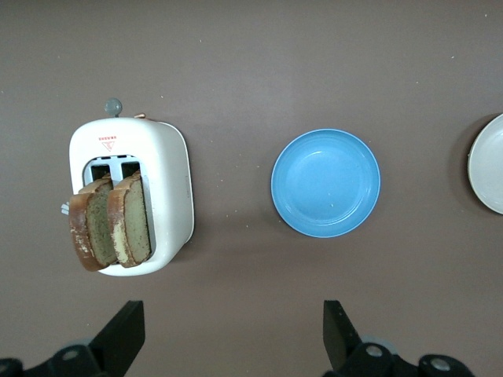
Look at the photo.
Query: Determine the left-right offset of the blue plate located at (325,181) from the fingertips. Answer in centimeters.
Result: 14.2 centimeters right
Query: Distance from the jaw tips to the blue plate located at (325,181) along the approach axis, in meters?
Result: Around 0.406 meters
